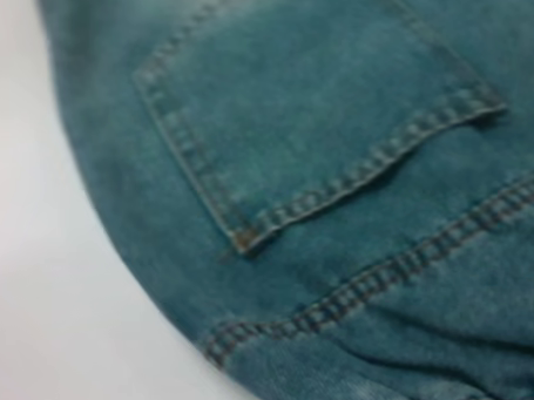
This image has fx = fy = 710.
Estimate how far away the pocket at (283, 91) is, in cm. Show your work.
Physical span ≈ 12.8 cm
Opposite edges: (174, 153), (416, 18)
Apparent span = √((416 − 174)² + (153 − 18)²) = 277 px
Depth = focal length × physical span ÷ apparent span = 710 × 12.8 ÷ 277 = 32.8 cm
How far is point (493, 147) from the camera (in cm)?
27.2
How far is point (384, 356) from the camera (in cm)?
23.4
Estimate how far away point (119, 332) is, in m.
0.267
